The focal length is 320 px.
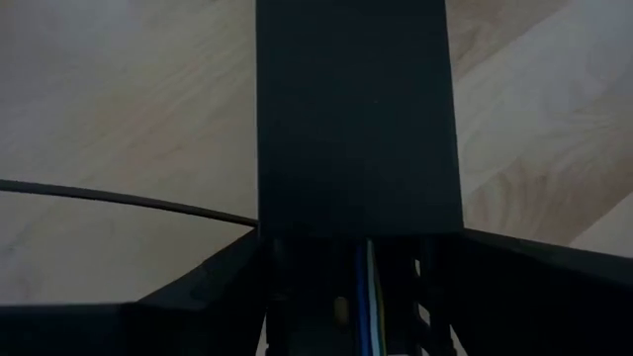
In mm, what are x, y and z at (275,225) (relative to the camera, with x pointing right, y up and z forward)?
(-11, -11, 78)

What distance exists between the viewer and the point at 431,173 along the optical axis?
81mm

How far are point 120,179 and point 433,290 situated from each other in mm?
119

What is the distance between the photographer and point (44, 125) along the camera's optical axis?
123 millimetres

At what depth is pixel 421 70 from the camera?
85mm

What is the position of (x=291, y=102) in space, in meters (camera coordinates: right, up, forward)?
(-0.007, 0.020, 0.082)

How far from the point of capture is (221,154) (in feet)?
0.423

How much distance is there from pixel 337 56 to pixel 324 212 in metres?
0.041

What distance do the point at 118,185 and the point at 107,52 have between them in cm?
5.4

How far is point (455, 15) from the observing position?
14.6 centimetres

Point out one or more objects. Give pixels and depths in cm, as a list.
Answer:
- ziptie [130, 201]: 12.4 cm
- channel [356, 110]: 8.2 cm

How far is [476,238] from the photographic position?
7.5 centimetres

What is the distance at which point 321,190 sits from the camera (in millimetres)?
79

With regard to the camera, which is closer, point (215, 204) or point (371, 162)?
point (371, 162)

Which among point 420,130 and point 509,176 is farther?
point 509,176

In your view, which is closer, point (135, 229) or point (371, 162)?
point (371, 162)

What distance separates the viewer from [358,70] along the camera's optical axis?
0.276 feet

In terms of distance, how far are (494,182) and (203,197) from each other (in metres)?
0.124
